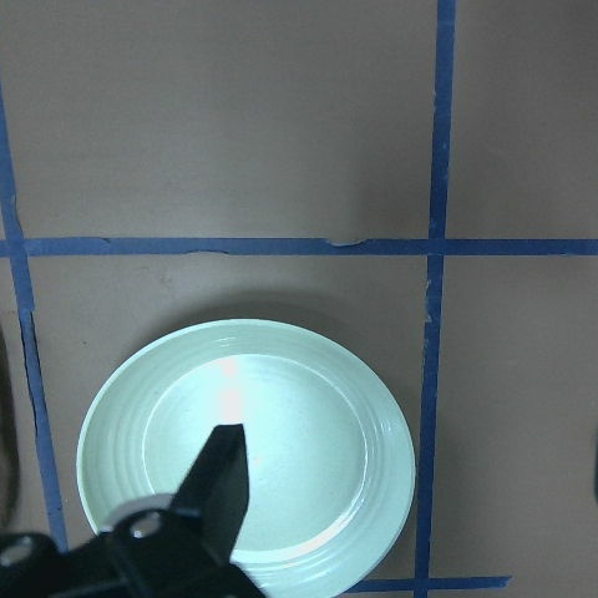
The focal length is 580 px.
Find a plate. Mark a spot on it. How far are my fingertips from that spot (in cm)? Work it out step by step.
Where the fingertips would meet: pixel (420, 438), depth ≈ 15.9 cm
Plate: pixel (332, 466), depth ≈ 36.6 cm
Ahead = object depth - fingertip depth = 36.6 - 15.9 = 20.7 cm
Right of the fingertips ≈ -4.1 cm
Down from the fingertips ≈ 6.8 cm
Straight-line distance = √(ahead² + right² + down²) = √(20.7² + (-4.1)² + 6.8²) = 22.2 cm
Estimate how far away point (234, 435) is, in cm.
13.5
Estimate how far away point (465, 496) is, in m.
0.386
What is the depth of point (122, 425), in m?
0.344
